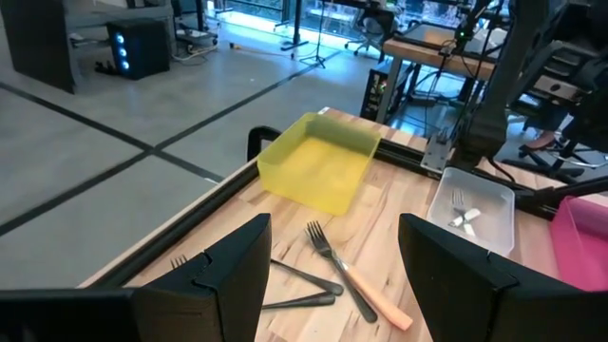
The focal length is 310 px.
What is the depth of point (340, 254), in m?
0.480
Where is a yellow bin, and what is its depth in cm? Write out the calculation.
Pixel: (313, 164)
Edges: (272, 143), (362, 176)
Apparent span = √((362 - 272)² + (176 - 143)²) = 96 px
True span ≈ 20.3 cm
Distance = focal length × true span / apparent span = 310 × 20.3 / 96 = 65.6 cm
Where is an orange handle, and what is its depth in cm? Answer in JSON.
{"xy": [387, 308], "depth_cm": 39.9}
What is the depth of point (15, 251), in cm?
132.9
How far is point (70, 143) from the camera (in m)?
1.996
